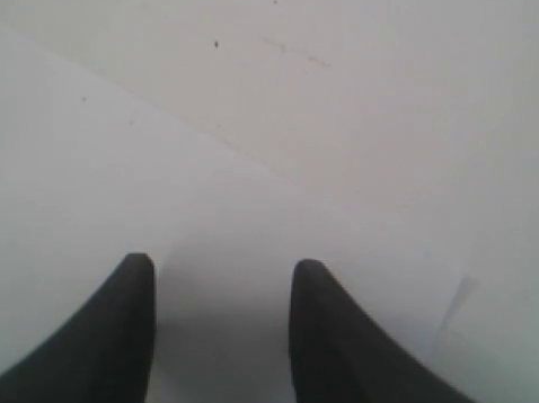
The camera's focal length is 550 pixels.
Q1. Before grasping the paper sheet at 24,172, what lateral and vertical alignment move is needed, in cm?
A1. left 5.3 cm; up 2.3 cm

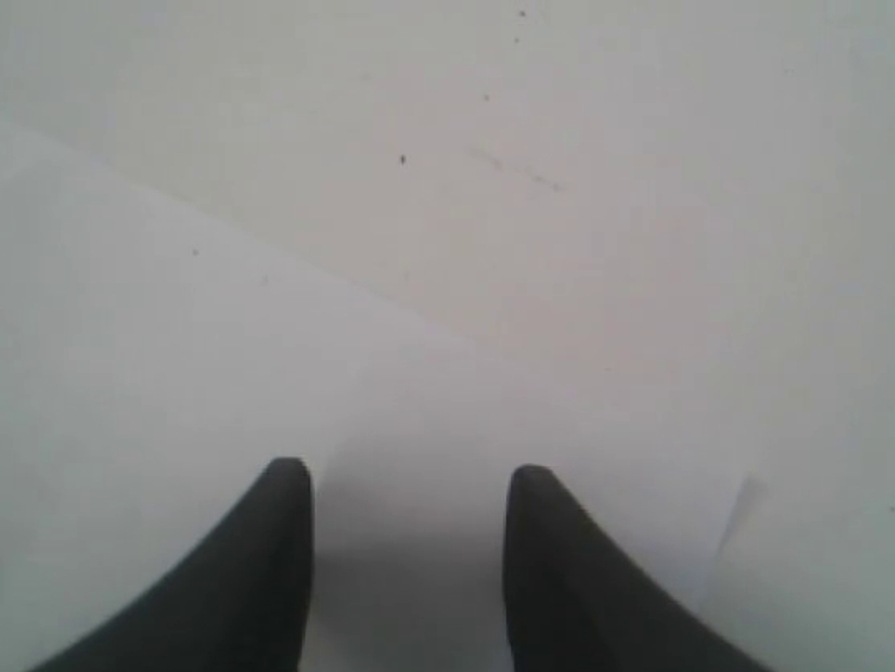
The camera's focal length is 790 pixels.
Q2. Before grasping the paper sheet at 119,354, what lateral and vertical alignment move is needed, in cm?
A2. left 5.4 cm; up 2.1 cm

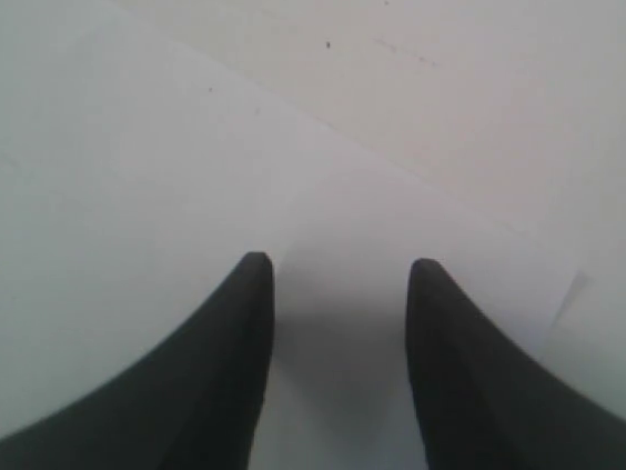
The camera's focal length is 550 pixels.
Q3. Before grasping the paper sheet at 149,167, what lateral and vertical alignment move is needed, in cm?
A3. left 5.2 cm; up 2.4 cm

